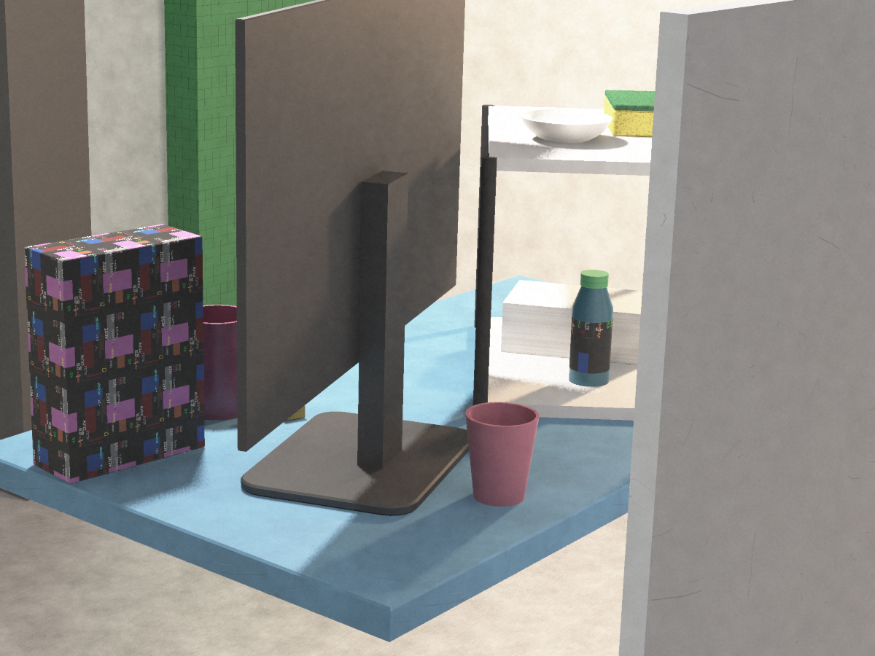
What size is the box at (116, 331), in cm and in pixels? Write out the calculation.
Real size ≈ 22.1 cm
Opposite edges: (112, 232), (122, 469)
Apparent size = √((122 − 112)² + (469 − 232)²) = 237 px
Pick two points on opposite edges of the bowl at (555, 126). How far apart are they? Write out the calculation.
Real size ≈ 8.6 cm
Opposite edges: (525, 126), (608, 126)
Apparent size = 608 − 525 = 83 px
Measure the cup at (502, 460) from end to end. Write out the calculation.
Real size ≈ 9.7 cm
Opposite edges: (502, 402), (502, 506)
Apparent size = 506 − 402 = 104 px
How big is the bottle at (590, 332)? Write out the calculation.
Real size ≈ 12.6 cm
Opposite edges: (588, 386), (594, 270)
Apparent size = √((594 − 588)² + (386 − 270)²) = 116 px
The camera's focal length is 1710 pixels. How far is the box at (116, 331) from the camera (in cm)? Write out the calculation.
Distance from the camera = focal length × real size ÷ apparent size = 1710 × 22.1 ÷ 237 = 159.5 cm
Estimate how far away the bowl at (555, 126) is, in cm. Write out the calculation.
Distance from the camera = focal length × real size ÷ apparent size = 1710 × 8.6 ÷ 83 = 177.2 cm
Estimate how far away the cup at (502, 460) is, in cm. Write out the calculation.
Distance from the camera = focal length × real size ÷ apparent size = 1710 × 9.7 ÷ 104 = 159.5 cm
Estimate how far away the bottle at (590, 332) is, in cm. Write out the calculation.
Distance from the camera = focal length × real size ÷ apparent size = 1710 × 12.6 ÷ 116 = 185.7 cm
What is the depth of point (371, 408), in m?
1.577
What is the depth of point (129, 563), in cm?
305.2
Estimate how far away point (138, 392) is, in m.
1.590
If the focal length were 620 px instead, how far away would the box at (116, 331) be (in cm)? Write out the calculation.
Distance from the camera = focal length × real size ÷ apparent size = 620 × 22.1 ÷ 237 = 57.8 cm
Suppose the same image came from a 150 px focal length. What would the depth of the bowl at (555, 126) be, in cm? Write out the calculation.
Distance from the camera = focal length × real size ÷ apparent size = 150 × 8.6 ÷ 83 = 15.5 cm
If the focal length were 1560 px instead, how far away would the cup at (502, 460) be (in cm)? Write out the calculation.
Distance from the camera = focal length × real size ÷ apparent size = 1560 × 9.7 ÷ 104 = 145.5 cm
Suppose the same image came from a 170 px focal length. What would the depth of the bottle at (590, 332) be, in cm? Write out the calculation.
Distance from the camera = focal length × real size ÷ apparent size = 170 × 12.6 ÷ 116 = 18.5 cm
